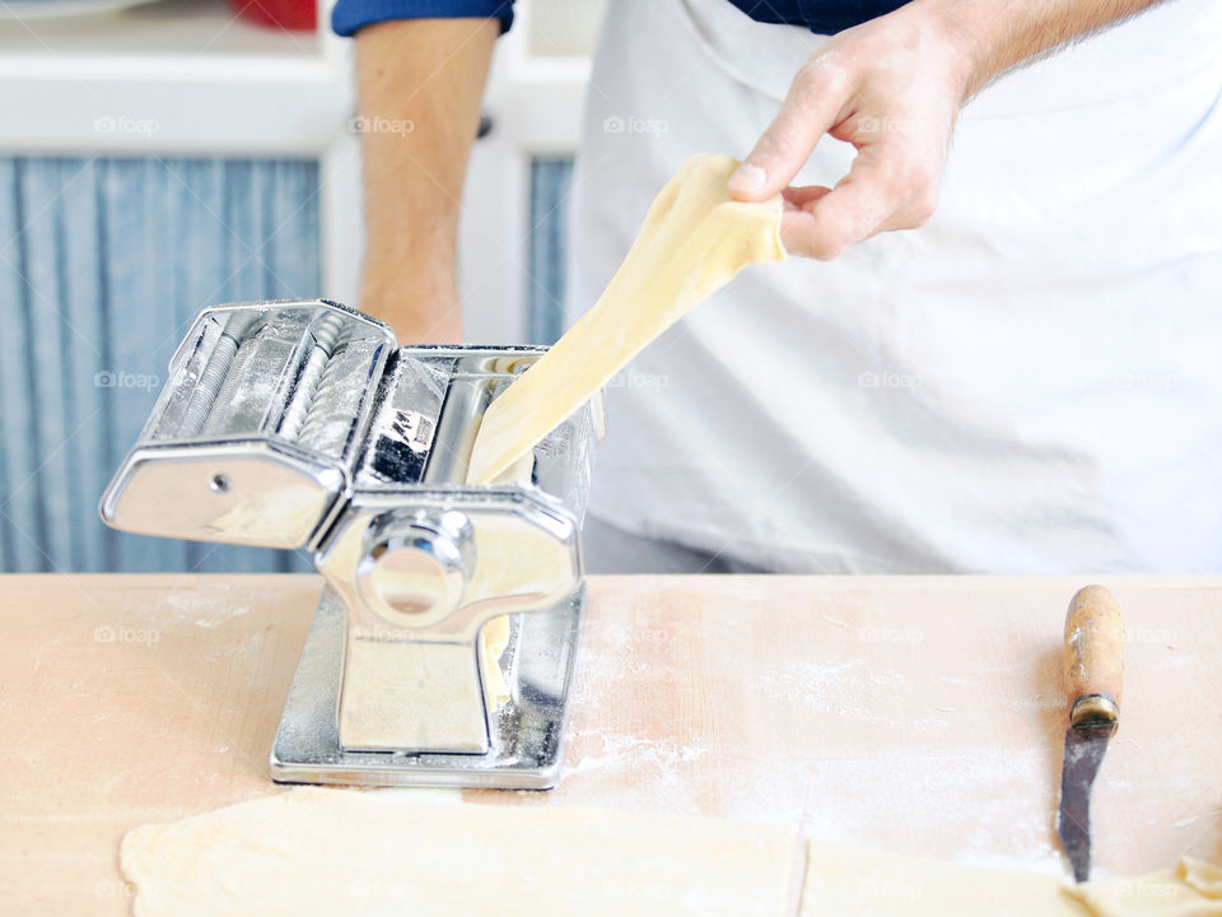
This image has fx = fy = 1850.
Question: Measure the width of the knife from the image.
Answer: about 0.8 inches

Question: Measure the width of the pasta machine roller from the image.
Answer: about 7.6 inches

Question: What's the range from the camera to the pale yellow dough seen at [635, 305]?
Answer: about 29.0 inches

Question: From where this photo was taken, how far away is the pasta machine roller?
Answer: about 27.5 inches

